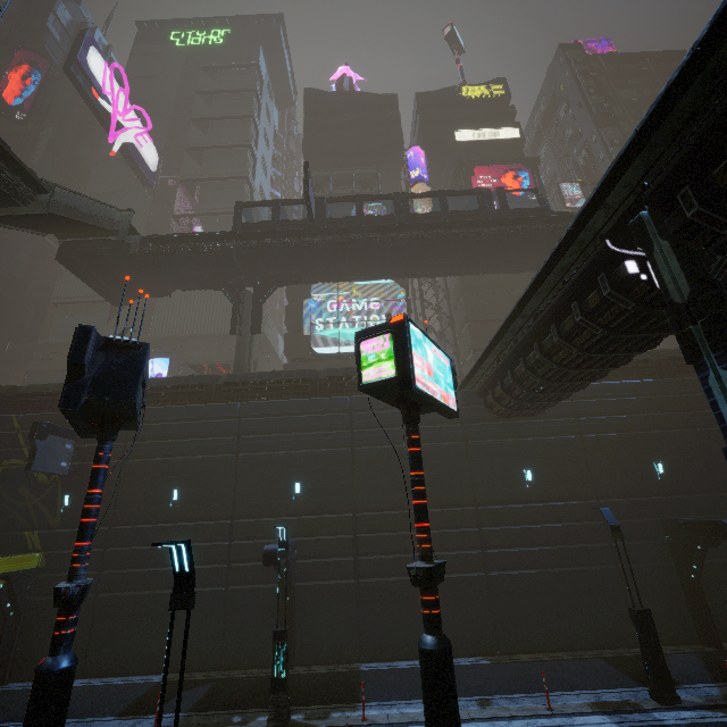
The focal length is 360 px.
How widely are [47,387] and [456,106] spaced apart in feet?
170

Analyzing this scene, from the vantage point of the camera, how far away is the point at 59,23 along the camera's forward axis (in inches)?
2238

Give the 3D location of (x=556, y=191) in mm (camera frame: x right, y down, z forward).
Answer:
(26832, -23983, 50656)

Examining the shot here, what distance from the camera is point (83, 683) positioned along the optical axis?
49.5ft

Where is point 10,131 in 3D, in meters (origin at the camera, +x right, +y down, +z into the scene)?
(-49.12, -32.35, 50.62)

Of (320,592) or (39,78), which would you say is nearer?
(320,592)

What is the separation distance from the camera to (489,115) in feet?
146

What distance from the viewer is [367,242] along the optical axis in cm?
2522

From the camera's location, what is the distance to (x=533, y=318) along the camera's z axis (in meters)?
13.2

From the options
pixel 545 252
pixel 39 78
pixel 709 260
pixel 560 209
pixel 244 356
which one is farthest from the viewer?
pixel 39 78

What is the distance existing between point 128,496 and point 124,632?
5802 mm

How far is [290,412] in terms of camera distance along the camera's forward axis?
19734mm

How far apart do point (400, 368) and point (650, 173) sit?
6.72 m

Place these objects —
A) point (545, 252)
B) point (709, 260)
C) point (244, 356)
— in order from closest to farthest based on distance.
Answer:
point (709, 260) < point (244, 356) < point (545, 252)

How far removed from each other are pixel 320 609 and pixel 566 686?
975 centimetres

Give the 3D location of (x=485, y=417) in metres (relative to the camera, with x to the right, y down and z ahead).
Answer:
(6.52, 2.88, 19.41)

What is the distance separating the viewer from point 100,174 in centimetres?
4819

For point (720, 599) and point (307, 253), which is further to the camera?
point (307, 253)

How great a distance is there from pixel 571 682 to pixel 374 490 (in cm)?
1003

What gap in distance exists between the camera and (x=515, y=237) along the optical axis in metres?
25.5

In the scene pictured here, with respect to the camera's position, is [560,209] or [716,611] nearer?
[716,611]

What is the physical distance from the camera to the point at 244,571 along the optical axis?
664 inches

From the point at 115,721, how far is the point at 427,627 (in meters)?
13.2
